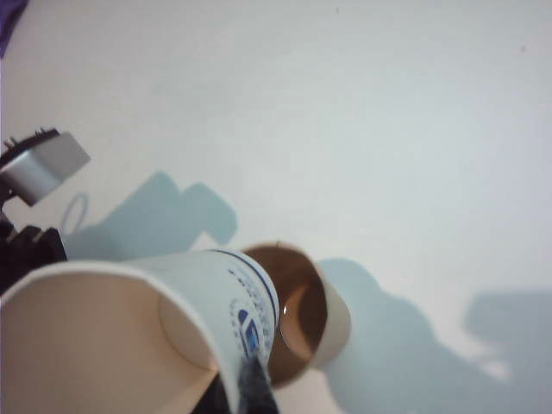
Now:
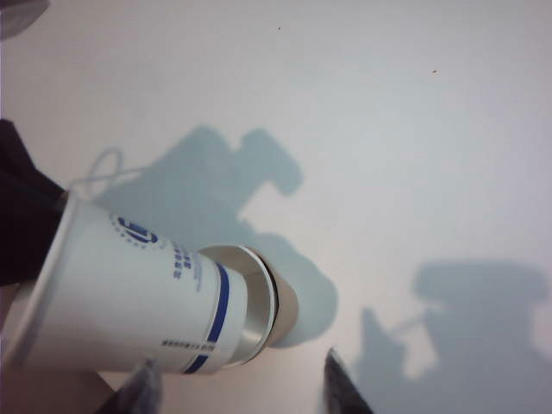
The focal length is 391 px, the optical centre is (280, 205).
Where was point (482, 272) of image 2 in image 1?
out of view
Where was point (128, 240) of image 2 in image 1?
moved
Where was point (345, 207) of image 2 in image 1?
[410, 208]
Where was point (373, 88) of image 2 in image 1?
[448, 70]
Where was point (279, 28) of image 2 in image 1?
[338, 11]
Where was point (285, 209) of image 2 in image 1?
[337, 209]
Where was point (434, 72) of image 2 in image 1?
[524, 49]
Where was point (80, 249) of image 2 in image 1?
moved
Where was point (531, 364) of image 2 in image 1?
out of view
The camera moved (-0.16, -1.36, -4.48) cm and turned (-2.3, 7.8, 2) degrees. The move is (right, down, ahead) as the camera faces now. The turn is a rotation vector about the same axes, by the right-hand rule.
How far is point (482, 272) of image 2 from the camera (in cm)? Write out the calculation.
In image 1: out of view, so can't triangulate
Depth ≈ 29.8 cm
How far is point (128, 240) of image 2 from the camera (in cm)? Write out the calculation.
In image 1: it moved, so can't triangulate
Depth ≈ 16.7 cm
